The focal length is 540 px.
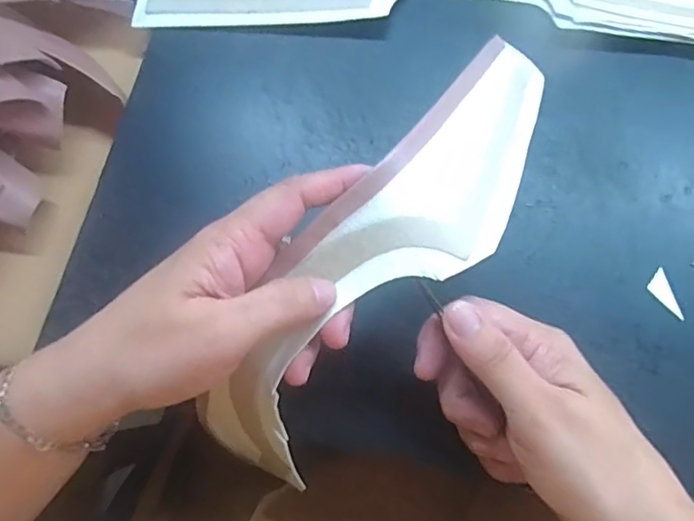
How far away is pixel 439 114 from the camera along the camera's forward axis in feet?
0.824

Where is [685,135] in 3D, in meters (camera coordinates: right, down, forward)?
(0.204, -0.075, 0.326)

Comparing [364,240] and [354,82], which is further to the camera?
[354,82]

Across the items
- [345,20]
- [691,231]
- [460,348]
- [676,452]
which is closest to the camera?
[460,348]

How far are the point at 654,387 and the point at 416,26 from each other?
25.8cm

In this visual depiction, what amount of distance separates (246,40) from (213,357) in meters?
0.235

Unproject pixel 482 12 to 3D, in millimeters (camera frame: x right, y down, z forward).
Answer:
(88, -162, 352)

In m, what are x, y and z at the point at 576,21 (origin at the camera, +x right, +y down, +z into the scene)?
(0.145, -0.151, 0.342)

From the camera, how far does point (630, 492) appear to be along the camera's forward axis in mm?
203

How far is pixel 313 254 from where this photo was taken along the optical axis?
0.777ft

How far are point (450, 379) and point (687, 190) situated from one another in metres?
0.192

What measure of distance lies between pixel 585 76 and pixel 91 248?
0.320 m

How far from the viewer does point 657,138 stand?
12.87 inches

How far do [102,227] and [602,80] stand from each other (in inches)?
12.60

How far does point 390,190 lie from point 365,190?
0.012 metres

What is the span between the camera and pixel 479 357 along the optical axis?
0.726 ft

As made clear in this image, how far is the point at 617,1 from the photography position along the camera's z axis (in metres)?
0.349

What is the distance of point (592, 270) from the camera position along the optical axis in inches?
12.28

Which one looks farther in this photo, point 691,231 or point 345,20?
point 345,20

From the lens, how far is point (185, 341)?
0.202 meters

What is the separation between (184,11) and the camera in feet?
1.198

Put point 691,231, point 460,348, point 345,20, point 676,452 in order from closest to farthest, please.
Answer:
1. point 460,348
2. point 676,452
3. point 691,231
4. point 345,20

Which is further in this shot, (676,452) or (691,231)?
(691,231)
